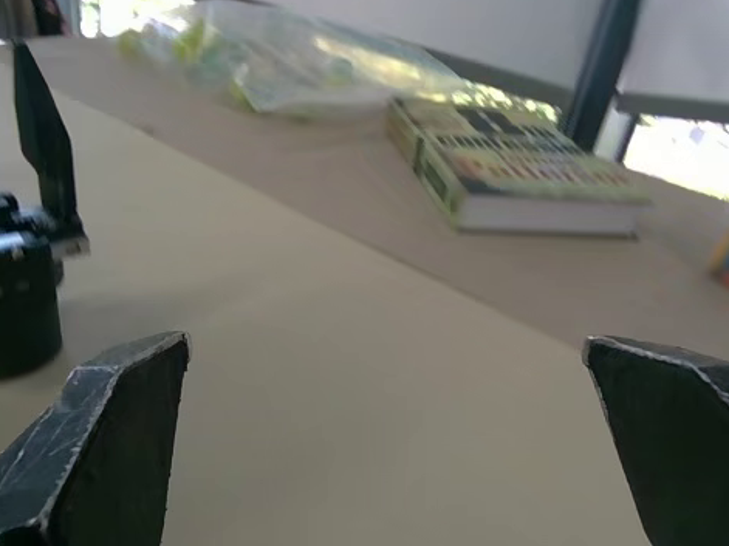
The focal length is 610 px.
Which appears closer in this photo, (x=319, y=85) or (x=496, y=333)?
(x=496, y=333)

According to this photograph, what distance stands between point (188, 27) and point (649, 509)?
0.670 meters

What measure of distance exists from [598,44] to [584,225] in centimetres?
37.6

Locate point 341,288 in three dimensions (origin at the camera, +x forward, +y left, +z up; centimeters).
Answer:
(35.5, 1.4, -0.9)

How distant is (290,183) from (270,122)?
0.138m

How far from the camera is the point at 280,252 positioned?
381 millimetres

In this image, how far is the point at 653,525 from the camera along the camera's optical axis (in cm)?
8.5

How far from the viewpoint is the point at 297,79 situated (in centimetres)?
58.3

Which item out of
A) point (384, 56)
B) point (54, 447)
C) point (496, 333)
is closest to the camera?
point (54, 447)

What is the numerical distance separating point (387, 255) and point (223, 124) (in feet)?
0.837

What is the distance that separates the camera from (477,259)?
40.2 cm

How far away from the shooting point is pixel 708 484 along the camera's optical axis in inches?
2.87

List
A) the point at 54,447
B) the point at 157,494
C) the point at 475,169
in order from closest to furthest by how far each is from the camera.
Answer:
the point at 54,447 → the point at 157,494 → the point at 475,169

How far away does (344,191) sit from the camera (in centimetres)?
47.3

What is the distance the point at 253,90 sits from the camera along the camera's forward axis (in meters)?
0.563

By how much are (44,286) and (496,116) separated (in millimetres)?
452

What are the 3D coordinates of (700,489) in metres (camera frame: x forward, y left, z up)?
(0.074, -0.042, -0.027)

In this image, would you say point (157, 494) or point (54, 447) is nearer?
point (54, 447)

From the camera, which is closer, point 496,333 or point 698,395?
point 698,395

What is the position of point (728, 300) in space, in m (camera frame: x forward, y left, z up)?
(0.409, -0.245, -0.019)

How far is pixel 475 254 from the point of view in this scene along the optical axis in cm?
40.6

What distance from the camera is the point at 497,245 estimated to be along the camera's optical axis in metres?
0.422

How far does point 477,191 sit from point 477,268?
60mm
